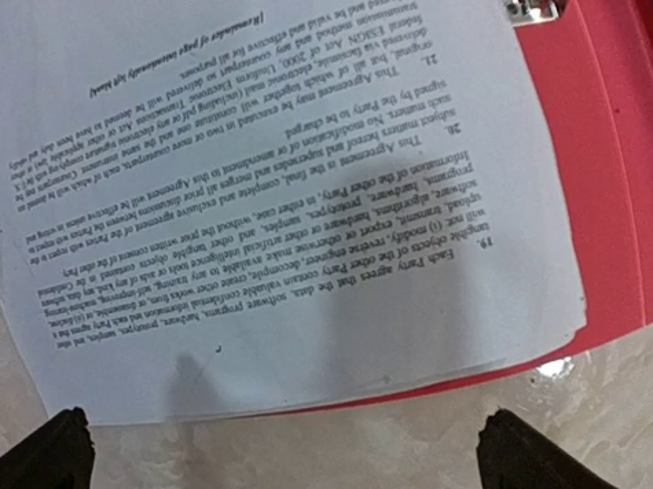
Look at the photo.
In normalised coordinates running from -1 at the right edge to +1 at the left edge, is the red folder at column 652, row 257's horizontal coordinate negative or positive?
negative

To tap the red folder on the edge nearest to the gripper, which edge should the gripper aim for, left or right as seen by the camera?
left

